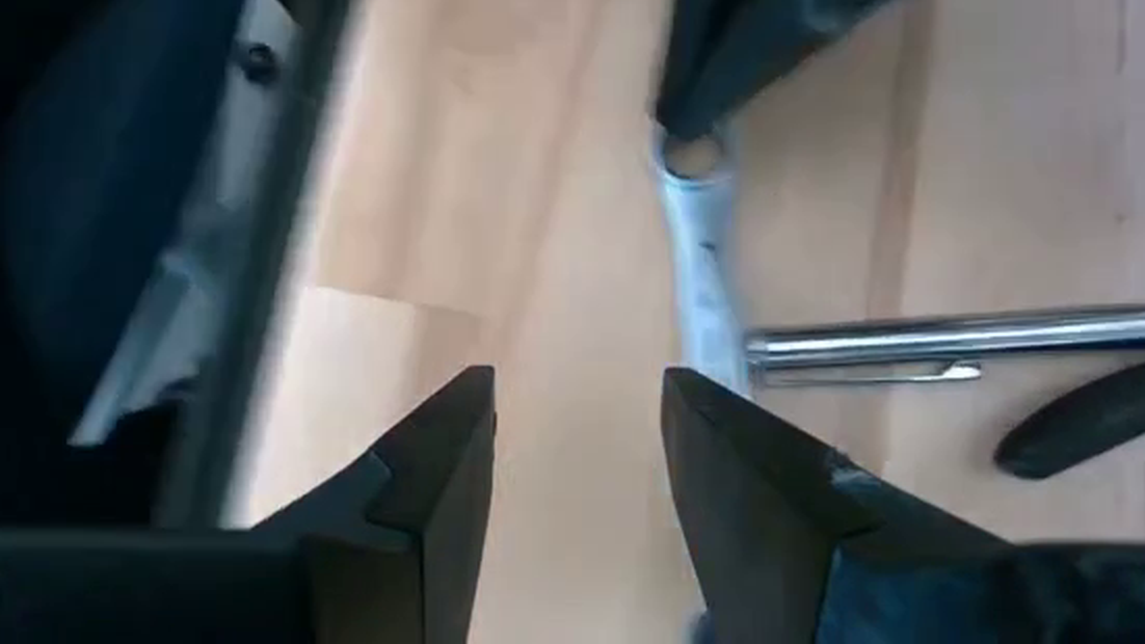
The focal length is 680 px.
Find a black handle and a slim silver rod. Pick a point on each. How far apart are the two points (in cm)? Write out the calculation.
Black handle: pixel (1123, 406), depth: about 12.0 cm
Slim silver rod: pixel (938, 339), depth: about 13.2 cm
Offset in the image plane: about 2.9 cm
Depth offset = 13.2 - 12.0 = 1.2 cm
Distance = sqrt(offset in the image plane^2 + depth offset^2) = sqrt(2.9^2 + 1.2^2) = 3.1 cm
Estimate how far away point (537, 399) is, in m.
0.151
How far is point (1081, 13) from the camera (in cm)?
14.1
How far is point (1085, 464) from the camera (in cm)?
12.6
